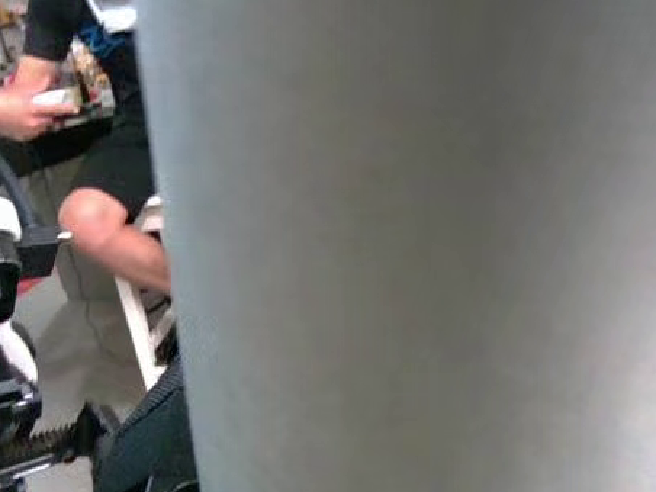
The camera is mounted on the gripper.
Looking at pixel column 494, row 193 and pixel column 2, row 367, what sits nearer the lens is pixel column 494, row 193.
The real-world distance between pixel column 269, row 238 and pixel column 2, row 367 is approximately 21.1 cm.
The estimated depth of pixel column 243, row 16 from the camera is 4.8 cm.
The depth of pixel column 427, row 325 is 5.2 cm.
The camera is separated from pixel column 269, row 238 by 5.3 cm.
